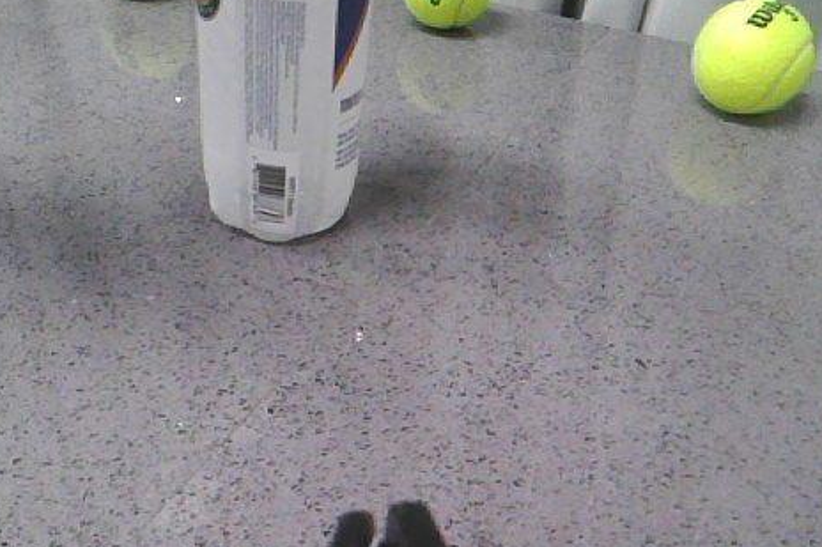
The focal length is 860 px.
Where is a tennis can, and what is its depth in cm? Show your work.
Position in the image: (279, 80)
Edge pixels: (199, 86), (362, 86)
Apparent span = 362 − 199 = 163 px
Actual span ≈ 6.2 cm
Distance = focal length × actual span ÷ apparent span = 860 × 6.2 ÷ 163 = 32.7 cm
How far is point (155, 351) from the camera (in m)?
0.333
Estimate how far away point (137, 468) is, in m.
0.287
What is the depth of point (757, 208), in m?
0.433
